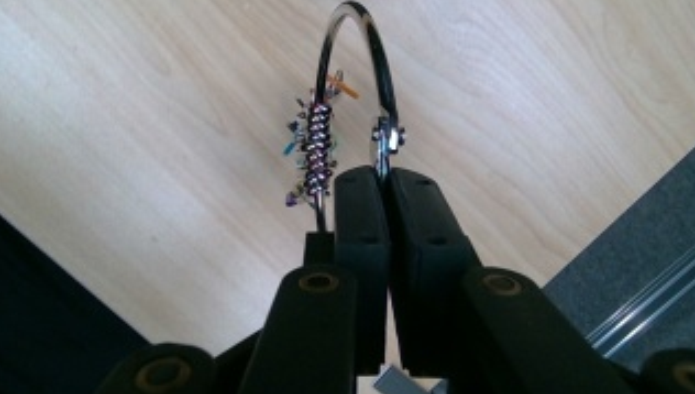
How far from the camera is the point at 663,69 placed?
0.319m

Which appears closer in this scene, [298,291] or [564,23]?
[298,291]

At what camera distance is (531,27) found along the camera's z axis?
30.3 centimetres

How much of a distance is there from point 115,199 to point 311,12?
0.167 meters

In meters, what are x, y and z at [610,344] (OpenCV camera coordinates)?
(0.595, 0.334, 1.087)

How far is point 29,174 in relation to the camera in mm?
286

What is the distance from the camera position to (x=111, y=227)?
11.72 inches

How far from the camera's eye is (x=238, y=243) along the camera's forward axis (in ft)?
1.014

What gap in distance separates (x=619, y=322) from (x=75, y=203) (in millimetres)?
1137

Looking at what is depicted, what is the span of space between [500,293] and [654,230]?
3.807 feet

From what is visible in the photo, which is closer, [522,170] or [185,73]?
[185,73]

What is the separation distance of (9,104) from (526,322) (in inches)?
12.48

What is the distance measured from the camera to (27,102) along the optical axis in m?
0.278

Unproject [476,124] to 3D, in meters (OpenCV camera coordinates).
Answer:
(0.084, -0.047, 0.312)

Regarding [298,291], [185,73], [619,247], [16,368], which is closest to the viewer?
[298,291]

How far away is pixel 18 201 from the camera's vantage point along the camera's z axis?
288 millimetres

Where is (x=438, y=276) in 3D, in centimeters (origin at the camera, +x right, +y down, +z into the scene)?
(1.5, 1.3, 7.8)

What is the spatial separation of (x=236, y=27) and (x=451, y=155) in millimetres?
157

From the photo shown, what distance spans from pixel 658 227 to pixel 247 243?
40.79 inches

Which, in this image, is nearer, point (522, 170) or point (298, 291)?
point (298, 291)

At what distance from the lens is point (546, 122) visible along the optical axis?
0.317m

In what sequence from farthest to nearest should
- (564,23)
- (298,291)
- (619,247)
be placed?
(619,247) > (564,23) > (298,291)

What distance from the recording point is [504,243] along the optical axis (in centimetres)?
33.1
